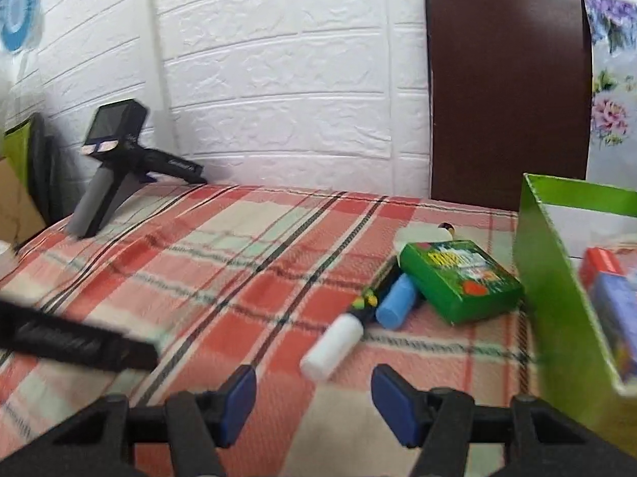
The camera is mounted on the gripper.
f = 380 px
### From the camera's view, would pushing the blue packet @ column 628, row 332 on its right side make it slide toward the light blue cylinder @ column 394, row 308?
yes

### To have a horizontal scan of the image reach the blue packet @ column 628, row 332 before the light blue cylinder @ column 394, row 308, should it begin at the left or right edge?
right

